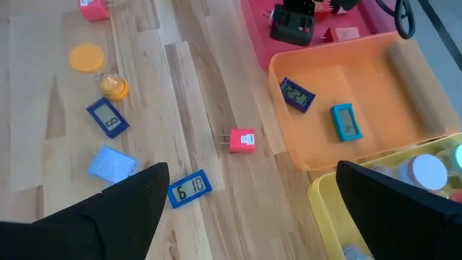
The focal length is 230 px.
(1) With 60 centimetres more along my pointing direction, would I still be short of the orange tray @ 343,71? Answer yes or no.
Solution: No.
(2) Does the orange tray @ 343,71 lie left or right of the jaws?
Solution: Right.
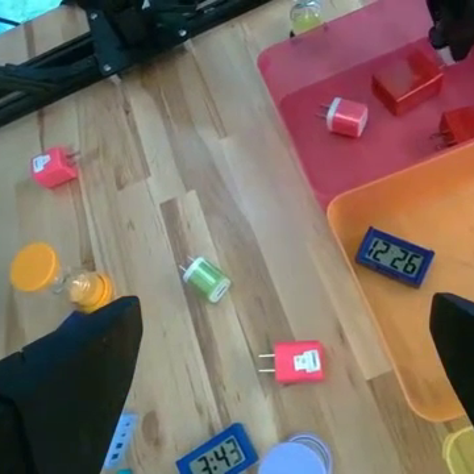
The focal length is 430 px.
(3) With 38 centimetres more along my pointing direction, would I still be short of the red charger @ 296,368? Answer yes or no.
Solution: No.
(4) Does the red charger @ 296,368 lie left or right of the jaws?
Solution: Right.
